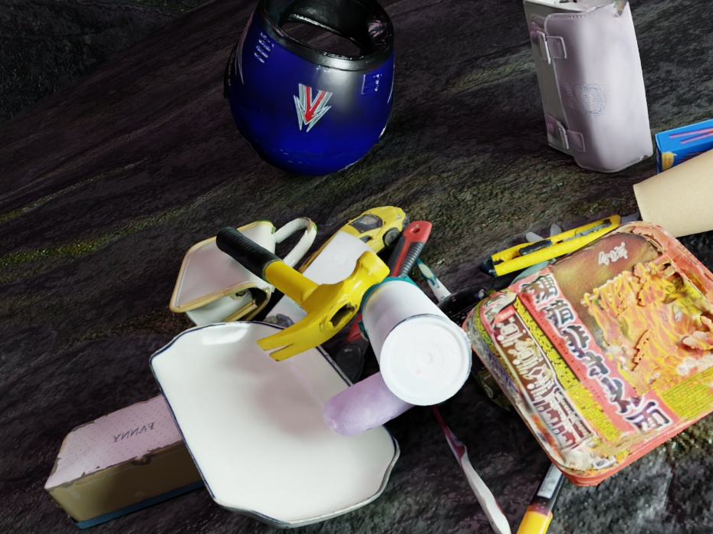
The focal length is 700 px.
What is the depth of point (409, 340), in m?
0.57
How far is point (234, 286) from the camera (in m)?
0.83
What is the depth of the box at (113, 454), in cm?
66.4
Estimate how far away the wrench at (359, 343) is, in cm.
74.7
